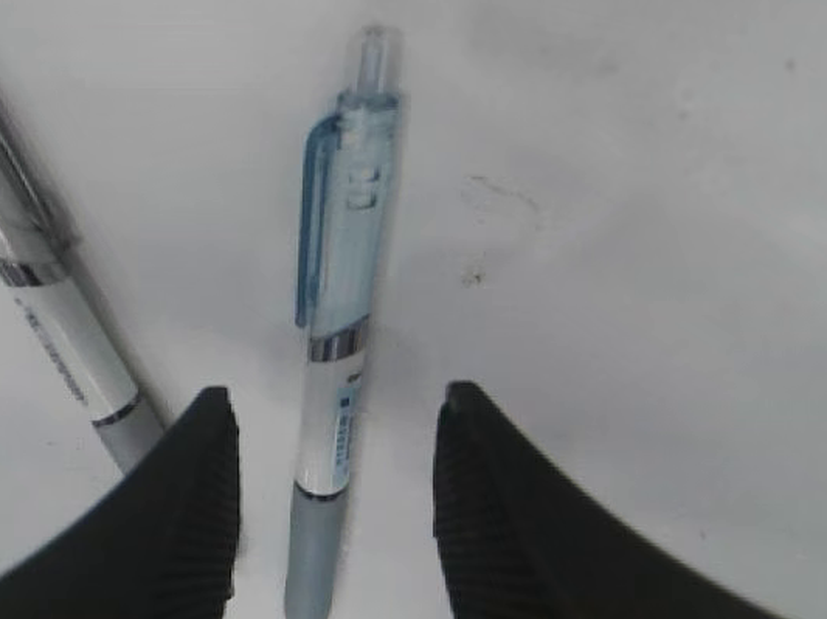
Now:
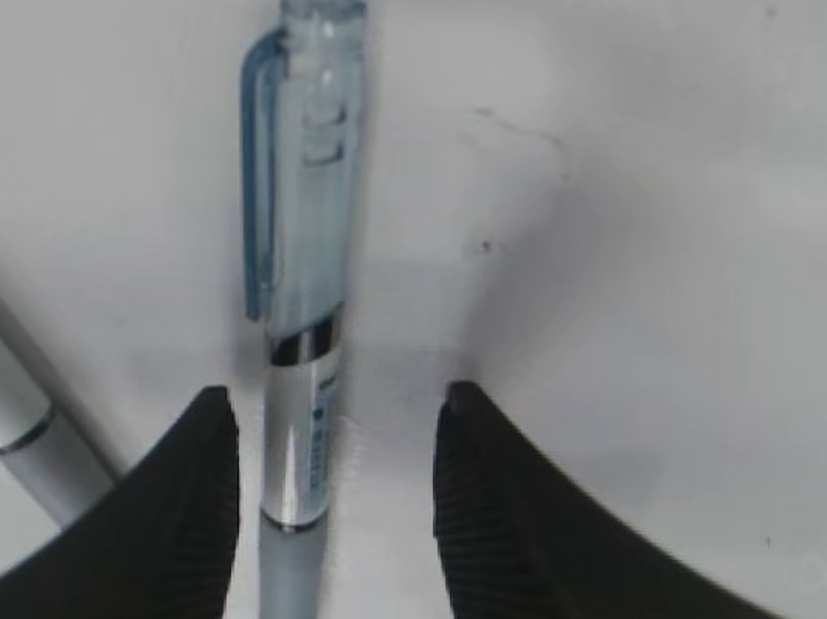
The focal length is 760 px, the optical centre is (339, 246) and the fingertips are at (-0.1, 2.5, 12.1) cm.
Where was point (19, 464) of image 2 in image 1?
[110, 435]
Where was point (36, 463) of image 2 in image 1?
[123, 435]
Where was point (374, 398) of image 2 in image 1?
[389, 395]
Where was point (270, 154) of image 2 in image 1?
[322, 202]
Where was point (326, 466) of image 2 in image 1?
[349, 446]
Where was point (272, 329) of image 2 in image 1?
[314, 334]
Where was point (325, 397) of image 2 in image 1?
[351, 389]
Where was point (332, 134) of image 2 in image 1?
[369, 188]
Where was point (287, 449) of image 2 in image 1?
[318, 431]
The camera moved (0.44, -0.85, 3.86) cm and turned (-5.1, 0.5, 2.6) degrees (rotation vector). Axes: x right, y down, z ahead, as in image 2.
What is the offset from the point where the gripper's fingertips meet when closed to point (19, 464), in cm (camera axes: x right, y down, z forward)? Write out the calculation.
Same point in image 1: (110, 435)
Lens distortion: small
With the camera's turn undone = (110, 435) rotated by (5.1, -0.5, -2.6) degrees = (114, 375)
Disparity in x = 114 - 19 = 95 px
Pixels from centre = 114 - 339 = -225 px
Depth = (focal length · move right - pixels from centre · move ahead) / disparity = (760 · 0.44 - (-225) · 3.86) / 95 = (334.4 - (-868.5)) / 95 = 1202.9 / 95 = 12.7 cm
Right of the camera = (x - centre x) · depth / focal length = (19 - 339) · 12.7 / 760 = -5.3 cm
Down from the camera = (y - centre y) · depth / focal length = (464 - 246) · 12.7 / 760 = 3.6 cm
From the fingertips = (right, down, depth) - fingertips = (-5.3, 3.6, 12.7) - (-0.1, 2.5, 12.1) = (-5.2, 1.1, 0.6) cm
If I closed now, would that point be between the fingertips? no
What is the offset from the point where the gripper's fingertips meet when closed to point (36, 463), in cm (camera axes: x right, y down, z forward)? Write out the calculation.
Same point in image 1: (123, 435)
Lens distortion: small
With the camera's turn undone = (123, 435) rotated by (5.1, -0.5, -2.6) degrees = (127, 374)
Disparity in x = 127 - 36 = 91 px
Pixels from centre = 127 - 339 = -212 px
Depth = (focal length · move right - pixels from centre · move ahead) / disparity = (760 · 0.44 - (-212) · 3.86) / 91 = (334.4 - (-818.32)) / 91 = 1152.72 / 91 = 12.7 cm
Right of the camera = (x - centre x) · depth / focal length = (36 - 339) · 12.7 / 760 = -5.1 cm
Down from the camera = (y - centre y) · depth / focal length = (463 - 246) · 12.7 / 760 = 3.6 cm
From the fingertips = (right, down, depth) - fingertips = (-5.1, 3.6, 12.7) - (-0.1, 2.5, 12.1) = (-5.0, 1.1, 0.6) cm
If I closed now, would that point be between the fingertips? maybe
